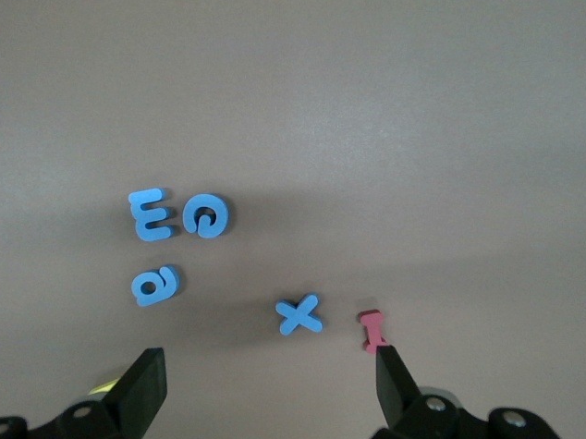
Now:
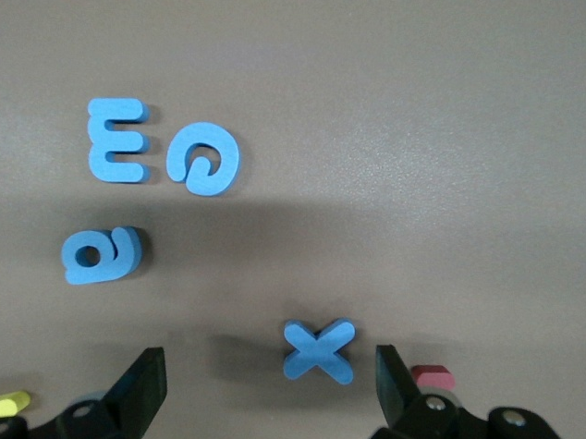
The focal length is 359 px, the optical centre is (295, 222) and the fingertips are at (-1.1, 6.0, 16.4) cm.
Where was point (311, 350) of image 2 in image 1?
[294, 316]
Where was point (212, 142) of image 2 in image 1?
[208, 205]
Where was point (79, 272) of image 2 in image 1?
[144, 298]
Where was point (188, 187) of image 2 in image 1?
[199, 234]
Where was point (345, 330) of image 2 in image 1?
[312, 300]
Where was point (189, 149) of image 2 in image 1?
[195, 211]
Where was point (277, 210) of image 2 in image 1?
[257, 237]
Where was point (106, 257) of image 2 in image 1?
[159, 286]
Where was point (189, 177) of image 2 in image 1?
[198, 229]
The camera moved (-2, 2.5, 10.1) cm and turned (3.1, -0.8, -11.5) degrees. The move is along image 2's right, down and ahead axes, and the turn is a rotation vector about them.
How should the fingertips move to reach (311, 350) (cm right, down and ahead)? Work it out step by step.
Same point in image 1: (294, 316)
Lens distortion: small
Corrected for the turn = (294, 316) rotated by (-3.1, 0.8, 11.5) degrees = (278, 335)
Shift in x = 278 - 311 = -33 px
Pixels from centre = 278 - 295 = -17 px
Depth = (focal length × move right - pixels from centre × move ahead) / shift = (359 × (-2) - (-17) × 10.1) / (-33) = (-718 - (-171.7)) / (-33) = -546.3 / (-33) = 16.6 cm
Right of the camera = (x - centre x) × depth / focal length = (311 - 295) × 16.6 / 359 = 0.7 cm
Down from the camera = (y - centre y) × depth / focal length = (350 - 222) × 16.6 / 359 = 5.9 cm
Offset = (right, down, depth) - fingertips = (0.7, 5.9, 16.6) - (-1.1, 6.0, 16.4) = (1.8, -0.1, 0.2) cm
Would the fingertips close on that exact spot? yes
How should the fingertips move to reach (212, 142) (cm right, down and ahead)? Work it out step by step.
Same point in image 1: (208, 205)
Lens distortion: small
Corrected for the turn = (208, 205) rotated by (-3.1, 0.8, 11.5) degrees = (217, 208)
Shift in y = 208 - 142 = 66 px
Pixels from centre = 208 - 222 = -14 px
Depth = (focal length × move down - pixels from centre × move ahead) / shift = (359 × 2.5 - (-14) × 10.1) / 66 = (897.5 - (-141.4)) / 66 = 1038.9 / 66 = 15.7 cm
Right of the camera = (x - centre x) × depth / focal length = (212 - 295) × 15.7 / 359 = -3.6 cm
Down from the camera = (y - centre y) × depth / focal length = (142 - 222) × 15.7 / 359 = -3.5 cm
Offset = (right, down, depth) - fingertips = (-3.6, -3.5, 15.7) - (-1.1, 6.0, 16.4) = (-2.5, -9.5, -0.7) cm
Would the fingertips close on that exact spot? no
